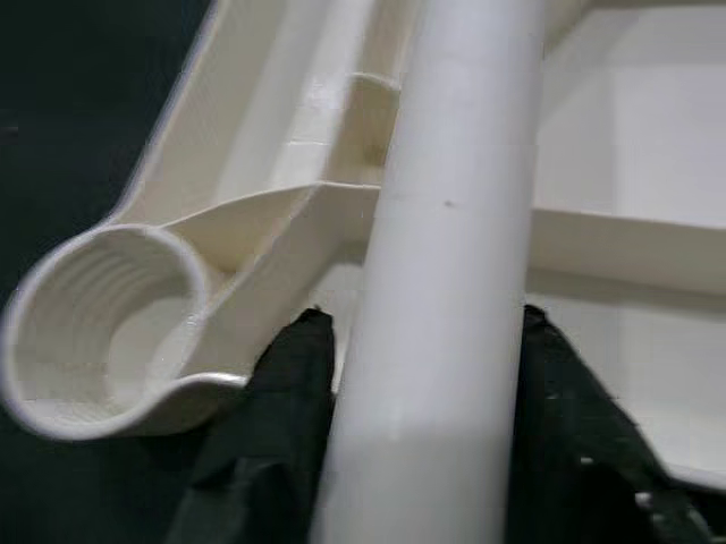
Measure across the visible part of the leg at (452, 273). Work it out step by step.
True size ~ 2.8 cm
Opposite edges: (365, 266), (524, 280)
Size in the image = sqrt((524 - 365)**2 + (280 - 266)**2) = 160 px
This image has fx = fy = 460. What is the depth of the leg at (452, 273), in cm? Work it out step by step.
Distance from the camera = focal length * true size / size in the image = 460 * 2.8 / 160 = 8.1 cm
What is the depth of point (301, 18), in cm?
18.0
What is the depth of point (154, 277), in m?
0.13
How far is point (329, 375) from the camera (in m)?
0.08
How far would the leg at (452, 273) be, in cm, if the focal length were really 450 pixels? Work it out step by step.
Distance from the camera = focal length * true size / size in the image = 450 * 2.8 / 160 = 7.9 cm
